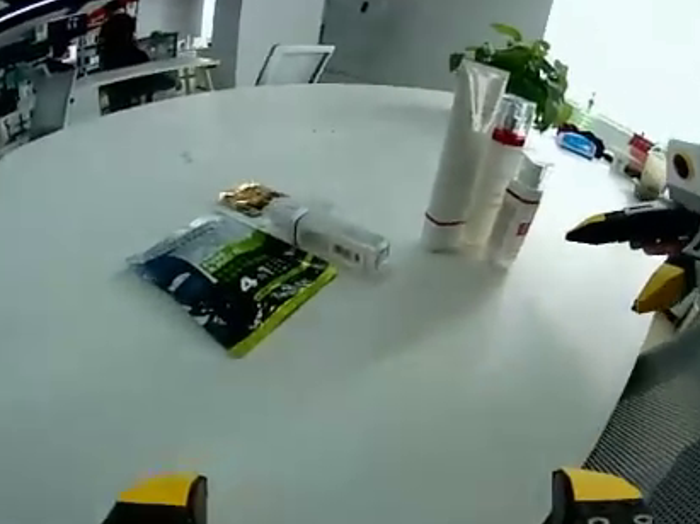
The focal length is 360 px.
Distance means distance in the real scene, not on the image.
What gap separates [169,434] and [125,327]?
10.1 centimetres

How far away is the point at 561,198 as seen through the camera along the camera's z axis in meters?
0.581

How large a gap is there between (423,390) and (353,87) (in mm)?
1193

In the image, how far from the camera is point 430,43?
100.86 inches

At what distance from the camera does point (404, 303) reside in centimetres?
28.8

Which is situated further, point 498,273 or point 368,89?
point 368,89

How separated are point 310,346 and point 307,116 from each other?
632 mm

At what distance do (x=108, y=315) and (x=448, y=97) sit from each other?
1480 mm

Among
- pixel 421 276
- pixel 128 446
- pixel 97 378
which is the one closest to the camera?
pixel 128 446

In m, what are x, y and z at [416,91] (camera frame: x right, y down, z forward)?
(0.261, -0.721, 1.363)

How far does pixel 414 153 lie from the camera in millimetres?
612

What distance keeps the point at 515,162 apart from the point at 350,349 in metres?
0.245

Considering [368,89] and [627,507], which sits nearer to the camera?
[627,507]

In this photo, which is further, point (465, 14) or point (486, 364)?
point (465, 14)

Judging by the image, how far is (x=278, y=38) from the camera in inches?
98.10

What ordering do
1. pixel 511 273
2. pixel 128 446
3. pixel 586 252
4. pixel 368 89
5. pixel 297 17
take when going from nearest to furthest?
pixel 128 446, pixel 511 273, pixel 586 252, pixel 368 89, pixel 297 17

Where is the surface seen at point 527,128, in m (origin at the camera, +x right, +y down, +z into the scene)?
(0.171, -0.139, 0.310)

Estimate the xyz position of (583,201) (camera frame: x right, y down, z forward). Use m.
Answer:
(0.459, -0.137, 0.604)

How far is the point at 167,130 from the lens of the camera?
631 millimetres

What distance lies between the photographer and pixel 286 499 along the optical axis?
15.4 cm

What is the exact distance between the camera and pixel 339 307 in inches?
10.91

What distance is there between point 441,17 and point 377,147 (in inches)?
103.37

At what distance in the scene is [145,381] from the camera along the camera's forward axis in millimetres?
199
